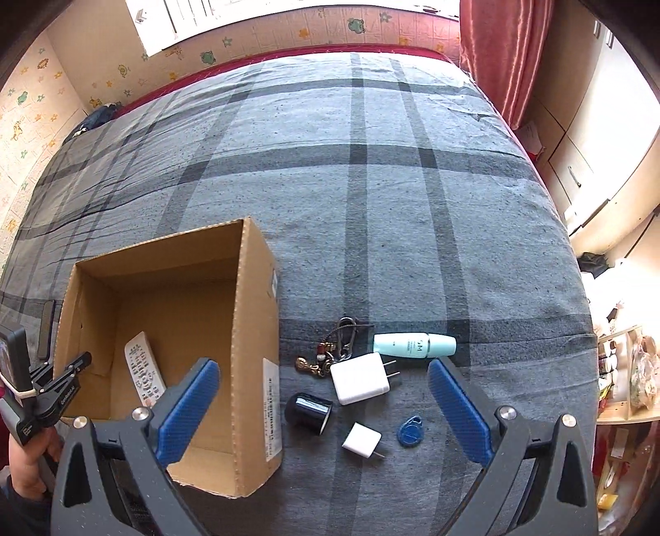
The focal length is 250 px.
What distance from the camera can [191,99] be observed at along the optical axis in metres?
0.544

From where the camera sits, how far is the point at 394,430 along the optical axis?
0.734 ft

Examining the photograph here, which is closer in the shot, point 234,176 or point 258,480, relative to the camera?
point 258,480

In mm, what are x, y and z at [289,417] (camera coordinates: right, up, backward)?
(-34, -125, -216)

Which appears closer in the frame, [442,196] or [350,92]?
[442,196]

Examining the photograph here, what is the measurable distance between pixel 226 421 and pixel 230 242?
7.69 inches

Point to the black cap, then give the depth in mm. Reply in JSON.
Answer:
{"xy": [308, 412], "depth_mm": 214}

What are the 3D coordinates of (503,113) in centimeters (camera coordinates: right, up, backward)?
(78.0, 76.0, -71.4)

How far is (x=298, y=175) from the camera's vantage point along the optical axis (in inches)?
14.47

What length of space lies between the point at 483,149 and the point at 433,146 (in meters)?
0.106

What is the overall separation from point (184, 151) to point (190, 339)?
16.69 inches

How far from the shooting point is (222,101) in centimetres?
51.1

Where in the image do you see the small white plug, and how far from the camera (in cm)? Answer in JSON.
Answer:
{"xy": [362, 440], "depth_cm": 20.7}

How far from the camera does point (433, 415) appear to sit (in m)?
0.223

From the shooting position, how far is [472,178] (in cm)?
33.6

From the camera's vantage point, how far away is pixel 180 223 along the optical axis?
35.9 centimetres

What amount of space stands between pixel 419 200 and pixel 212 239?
27.3cm

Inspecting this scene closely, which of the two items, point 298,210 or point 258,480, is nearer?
point 258,480

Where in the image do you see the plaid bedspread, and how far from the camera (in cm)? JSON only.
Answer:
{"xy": [371, 186], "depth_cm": 34.5}

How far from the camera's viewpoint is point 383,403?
236mm
